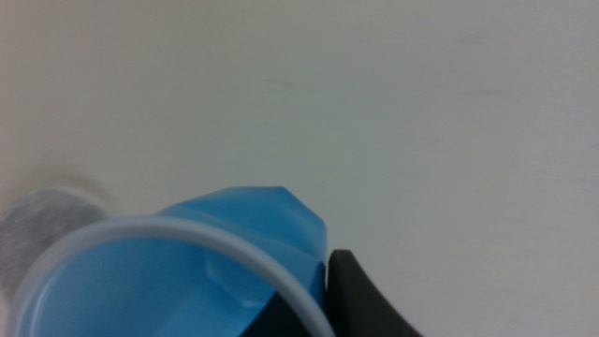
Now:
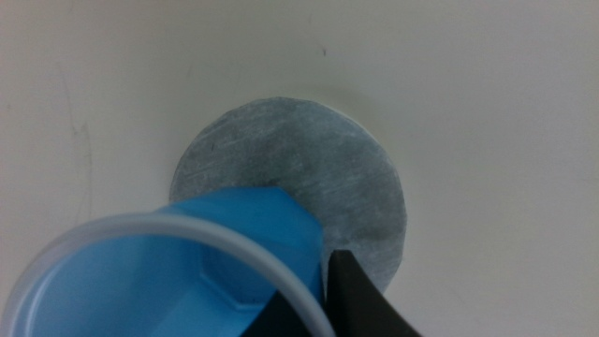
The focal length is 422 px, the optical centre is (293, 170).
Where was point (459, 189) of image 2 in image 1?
hidden
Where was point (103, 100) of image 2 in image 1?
out of view
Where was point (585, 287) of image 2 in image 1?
hidden
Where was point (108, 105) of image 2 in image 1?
out of view
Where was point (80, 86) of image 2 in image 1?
out of view
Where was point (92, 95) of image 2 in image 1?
out of view
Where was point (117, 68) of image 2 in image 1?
out of view
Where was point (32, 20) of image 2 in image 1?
out of view
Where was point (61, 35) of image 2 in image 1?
out of view
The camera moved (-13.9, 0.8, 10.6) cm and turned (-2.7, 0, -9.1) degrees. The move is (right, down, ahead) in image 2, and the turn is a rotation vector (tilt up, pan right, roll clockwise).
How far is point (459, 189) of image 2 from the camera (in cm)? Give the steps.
Same point in image 1: hidden, so can't triangulate
Estimated depth: about 14.5 cm
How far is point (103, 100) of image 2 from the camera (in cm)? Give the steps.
Same point in image 1: out of view, so can't triangulate
Estimated depth: about 16.0 cm
